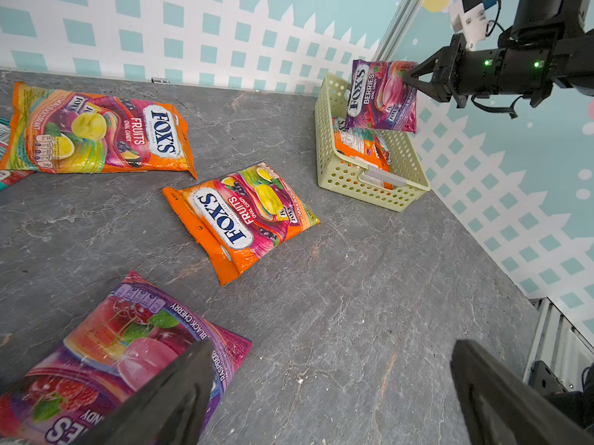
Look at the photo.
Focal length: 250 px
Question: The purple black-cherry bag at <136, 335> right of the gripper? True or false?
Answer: False.

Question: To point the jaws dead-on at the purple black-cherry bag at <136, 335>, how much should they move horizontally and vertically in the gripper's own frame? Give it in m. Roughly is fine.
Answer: 0.15 to the left; 0.08 down

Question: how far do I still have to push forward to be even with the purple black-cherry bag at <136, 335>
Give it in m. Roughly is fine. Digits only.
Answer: 0.07

